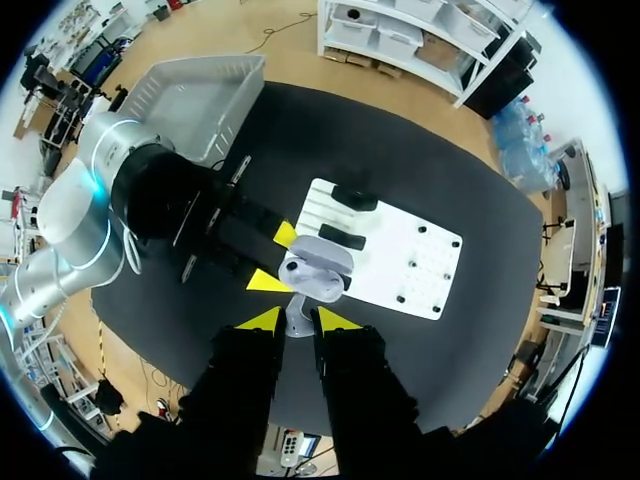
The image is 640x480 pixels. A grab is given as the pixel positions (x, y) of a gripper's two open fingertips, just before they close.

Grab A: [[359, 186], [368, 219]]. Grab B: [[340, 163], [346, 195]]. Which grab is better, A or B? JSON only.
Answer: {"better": "A", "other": "finger_hits_object"}

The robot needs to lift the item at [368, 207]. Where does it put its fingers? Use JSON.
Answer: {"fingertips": [[347, 216], [356, 187]]}

